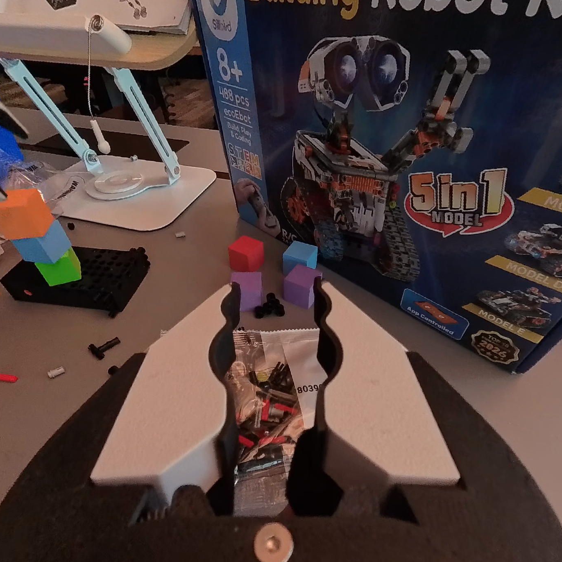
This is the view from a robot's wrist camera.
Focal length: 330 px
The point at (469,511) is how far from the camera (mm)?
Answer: approximately 54 millimeters
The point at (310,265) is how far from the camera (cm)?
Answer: approximately 31.1 centimeters
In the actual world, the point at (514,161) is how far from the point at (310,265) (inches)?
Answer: approximately 6.8 inches
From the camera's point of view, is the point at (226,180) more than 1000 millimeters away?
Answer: no
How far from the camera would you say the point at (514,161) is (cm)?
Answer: approximately 17.0 centimeters
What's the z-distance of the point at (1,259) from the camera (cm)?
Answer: approximately 34.7 centimeters
